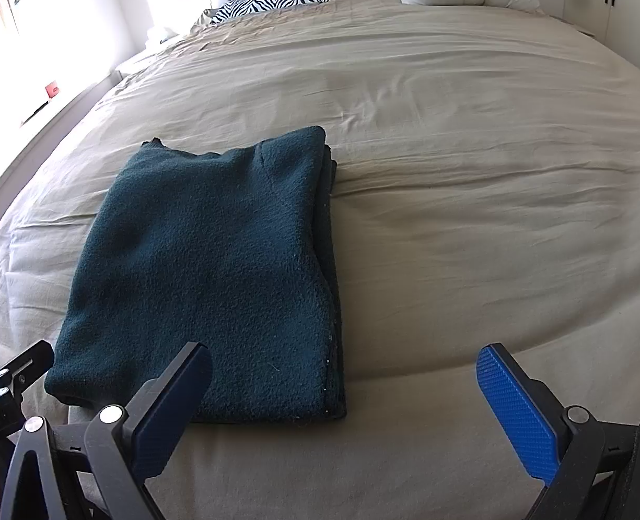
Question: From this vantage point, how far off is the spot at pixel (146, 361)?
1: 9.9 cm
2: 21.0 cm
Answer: 2

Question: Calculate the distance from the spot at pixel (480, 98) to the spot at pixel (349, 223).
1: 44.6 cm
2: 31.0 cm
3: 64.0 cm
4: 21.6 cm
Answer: 2

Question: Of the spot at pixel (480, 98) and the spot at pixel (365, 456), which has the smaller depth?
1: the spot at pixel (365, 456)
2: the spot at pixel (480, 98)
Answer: 1

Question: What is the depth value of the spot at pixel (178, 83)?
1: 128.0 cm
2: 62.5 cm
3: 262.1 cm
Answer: 2

